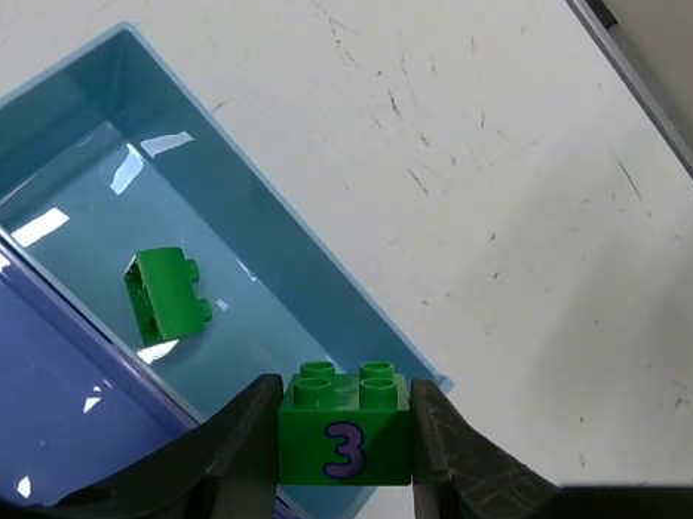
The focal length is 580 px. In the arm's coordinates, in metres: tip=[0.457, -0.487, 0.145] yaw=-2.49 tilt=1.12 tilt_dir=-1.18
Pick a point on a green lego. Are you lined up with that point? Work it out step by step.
Green lego: pixel (343, 423)
Spot straight below the gripper: (346, 391)
Error right in the image ≈ -0.006 m
Error up in the image ≈ -0.008 m
Image right, in the arm's axes = (cos(yaw), sin(yaw)) = (cos(-2.49), sin(-2.49)) = (-0.795, -0.606)
Image up, in the arm's axes = (-sin(yaw), cos(yaw)) = (0.606, -0.795)
Move = error right × image right + error up × image up = -0.006 × (-0.795, -0.606) + (-0.008) × (0.606, -0.795) = (0.000, 0.010) m
Target = tip + move = (0.457, -0.487) + (0.000, 0.010) = (0.457, -0.477) m
Length of the move = √(0.000² + 0.010²) = 0.010 m
Lined up (within 0.02 m)? 0.010 < 0.02, so yes
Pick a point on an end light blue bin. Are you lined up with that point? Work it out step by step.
End light blue bin: pixel (100, 163)
Spot straight below the gripper: (346, 391)
Error right in the image ≈ -0.057 m
Error up in the image ≈ 0.096 m
Image right, in the arm's axes = (cos(yaw), sin(yaw)) = (cos(-2.49), sin(-2.49)) = (-0.795, -0.606)
Image up, in the arm's axes = (-sin(yaw), cos(yaw)) = (0.606, -0.795)
Move = error right × image right + error up × image up = -0.057 × (-0.795, -0.606) + 0.096 × (0.606, -0.795) = (0.103, -0.042) m
Target = tip + move = (0.457, -0.487) + (0.103, -0.042) = (0.560, -0.529) m
Length of the move = √(0.103² + (-0.042)²) = 0.111 m
Lined up (within 0.02 m)? 0.111 ≥ 0.02, so no
